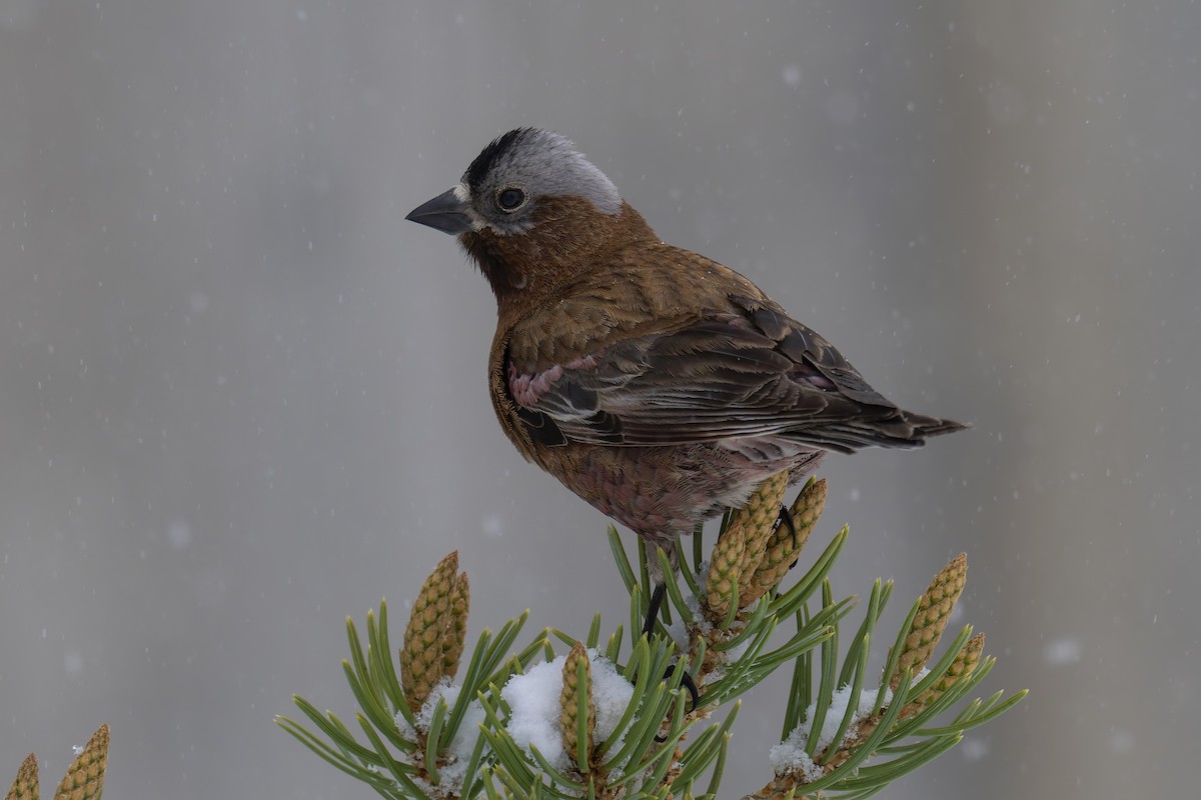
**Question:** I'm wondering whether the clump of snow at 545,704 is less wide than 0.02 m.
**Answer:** Nope.

